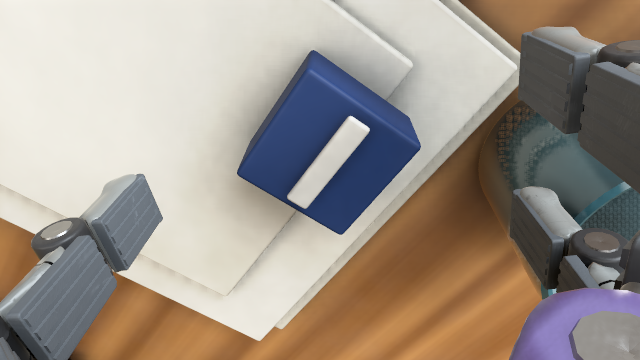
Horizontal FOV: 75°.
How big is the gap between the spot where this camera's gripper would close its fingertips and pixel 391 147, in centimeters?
3.1

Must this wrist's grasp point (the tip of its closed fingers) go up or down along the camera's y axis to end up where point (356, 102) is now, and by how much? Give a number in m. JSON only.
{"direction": "up", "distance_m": 0.026}

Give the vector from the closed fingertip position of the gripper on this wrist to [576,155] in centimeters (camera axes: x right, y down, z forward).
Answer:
(9.4, -0.6, 0.8)

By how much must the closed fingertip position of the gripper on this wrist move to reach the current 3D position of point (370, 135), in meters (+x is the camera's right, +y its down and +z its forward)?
(0.017, -0.014, 0.011)

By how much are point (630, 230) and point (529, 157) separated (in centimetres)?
8.4

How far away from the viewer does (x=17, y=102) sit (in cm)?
19.1

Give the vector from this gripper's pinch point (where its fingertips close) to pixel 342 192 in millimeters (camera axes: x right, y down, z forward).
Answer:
(7, 8, 24)

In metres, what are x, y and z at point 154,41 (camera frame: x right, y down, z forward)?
(-0.070, -0.058, 0.175)

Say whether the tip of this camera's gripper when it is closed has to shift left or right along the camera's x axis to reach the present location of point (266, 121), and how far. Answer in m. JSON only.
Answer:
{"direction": "left", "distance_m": 0.024}

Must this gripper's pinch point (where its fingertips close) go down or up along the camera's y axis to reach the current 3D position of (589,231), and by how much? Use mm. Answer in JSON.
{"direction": "down", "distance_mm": 18}

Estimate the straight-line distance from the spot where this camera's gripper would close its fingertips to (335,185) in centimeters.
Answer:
2.4

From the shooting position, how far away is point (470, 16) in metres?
0.180

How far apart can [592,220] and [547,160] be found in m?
0.092

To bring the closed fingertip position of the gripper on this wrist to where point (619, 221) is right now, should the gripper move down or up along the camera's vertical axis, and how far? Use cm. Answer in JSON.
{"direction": "down", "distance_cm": 2.5}

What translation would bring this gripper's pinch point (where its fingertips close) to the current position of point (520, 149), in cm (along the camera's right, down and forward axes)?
(8.8, -1.1, 3.8)

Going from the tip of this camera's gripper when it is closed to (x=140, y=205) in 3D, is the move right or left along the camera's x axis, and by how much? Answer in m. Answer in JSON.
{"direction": "left", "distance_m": 0.064}

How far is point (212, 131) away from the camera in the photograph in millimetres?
195

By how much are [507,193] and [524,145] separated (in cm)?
2.2

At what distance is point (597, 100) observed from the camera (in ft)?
0.289

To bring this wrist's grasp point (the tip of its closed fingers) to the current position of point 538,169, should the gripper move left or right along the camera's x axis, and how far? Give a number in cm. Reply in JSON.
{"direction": "right", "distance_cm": 8.7}
